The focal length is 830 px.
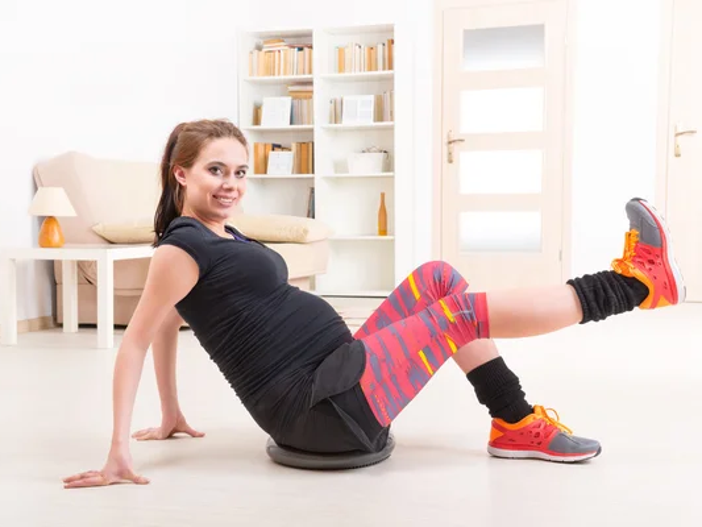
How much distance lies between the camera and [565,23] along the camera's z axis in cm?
607

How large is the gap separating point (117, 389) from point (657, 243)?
1.03 meters

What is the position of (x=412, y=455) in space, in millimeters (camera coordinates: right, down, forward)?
(136, 420, 1815)

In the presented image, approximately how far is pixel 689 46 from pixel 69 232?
4321 millimetres

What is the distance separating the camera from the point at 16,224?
4090mm

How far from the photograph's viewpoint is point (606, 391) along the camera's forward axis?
257cm

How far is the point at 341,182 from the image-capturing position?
6465mm

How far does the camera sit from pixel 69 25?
14.6 feet

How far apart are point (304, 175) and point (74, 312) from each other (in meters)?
2.51

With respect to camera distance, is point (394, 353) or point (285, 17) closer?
point (394, 353)

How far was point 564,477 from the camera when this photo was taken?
1615 millimetres

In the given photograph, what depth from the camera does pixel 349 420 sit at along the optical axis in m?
1.57

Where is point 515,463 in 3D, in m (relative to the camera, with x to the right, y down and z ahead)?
(0.34, 0.41, 1.72)

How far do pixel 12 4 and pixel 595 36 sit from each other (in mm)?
3998

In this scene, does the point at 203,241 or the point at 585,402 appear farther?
the point at 585,402

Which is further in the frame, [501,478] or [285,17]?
[285,17]

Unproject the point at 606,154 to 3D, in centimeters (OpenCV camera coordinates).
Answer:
(186, -79, 603)

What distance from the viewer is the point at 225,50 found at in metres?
6.32

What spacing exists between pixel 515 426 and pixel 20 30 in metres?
3.39

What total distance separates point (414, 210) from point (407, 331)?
15.2 feet

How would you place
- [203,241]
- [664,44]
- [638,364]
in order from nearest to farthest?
1. [203,241]
2. [638,364]
3. [664,44]

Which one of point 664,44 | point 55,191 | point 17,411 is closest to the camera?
point 17,411

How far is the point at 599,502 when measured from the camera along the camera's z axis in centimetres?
146
